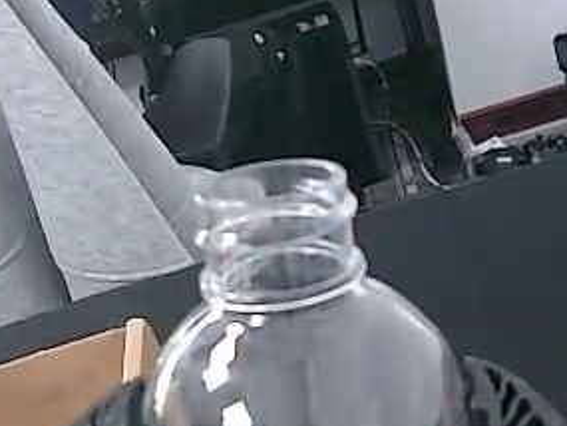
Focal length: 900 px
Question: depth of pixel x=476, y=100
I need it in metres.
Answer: roughly 1.63 metres

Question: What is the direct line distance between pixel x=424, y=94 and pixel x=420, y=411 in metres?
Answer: roughly 1.54 metres

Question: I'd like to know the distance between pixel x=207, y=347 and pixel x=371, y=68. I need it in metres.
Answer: roughly 1.48 metres

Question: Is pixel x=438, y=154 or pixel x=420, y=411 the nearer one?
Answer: pixel x=420, y=411

